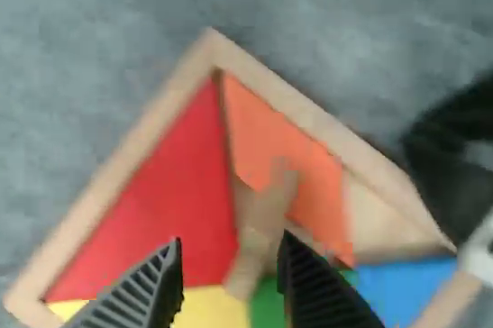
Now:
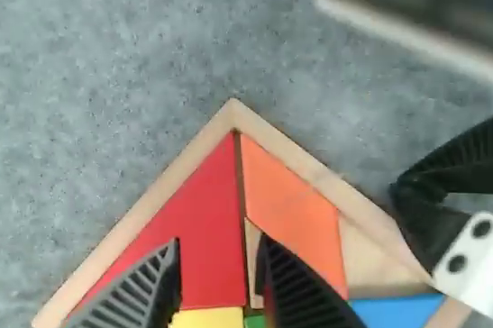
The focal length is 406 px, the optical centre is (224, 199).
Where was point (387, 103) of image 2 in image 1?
[395, 29]
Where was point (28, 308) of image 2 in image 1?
[1, 284]
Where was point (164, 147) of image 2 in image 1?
[136, 93]
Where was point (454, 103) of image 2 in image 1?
[473, 27]
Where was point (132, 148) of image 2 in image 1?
[99, 95]
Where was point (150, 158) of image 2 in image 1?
[121, 107]
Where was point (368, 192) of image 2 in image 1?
[372, 138]
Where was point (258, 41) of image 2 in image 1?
out of view
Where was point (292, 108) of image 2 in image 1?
[284, 40]
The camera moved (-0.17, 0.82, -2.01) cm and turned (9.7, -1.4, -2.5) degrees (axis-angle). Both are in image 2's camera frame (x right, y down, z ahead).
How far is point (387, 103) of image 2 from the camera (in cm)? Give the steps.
Same point in image 1: (395, 29)
Lens distortion: small
Without the rotation = (395, 29) rotated by (-9.7, 1.4, 2.5) degrees = (403, 111)
Shift in x = 403 - 387 = 16 px
Pixels from centre = 403 - 224 = 179 px
Depth = (focal length * move right - pixels from centre * move ahead) / shift = (406 * (-0.17) - 179 * (-2.01)) / 16 = (-69.02 - (-359.79)) / 16 = 290.77 / 16 = 18.2 cm
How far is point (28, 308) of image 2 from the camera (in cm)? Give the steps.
Same point in image 1: (1, 284)
Lens distortion: small
Without the rotation = (1, 284) rotated by (-9.7, 1.4, 2.5) degrees = (-2, 347)
Shift in y = 347 - 308 = 39 px
Pixels from centre = 347 - 199 = 148 px
Depth = (focal length * move down - pixels from centre * move ahead) / shift = (406 * 0.82 - 148 * (-2.01)) / 39 = (332.92 - (-297.48)) / 39 = 630.4 / 39 = 16.2 cm
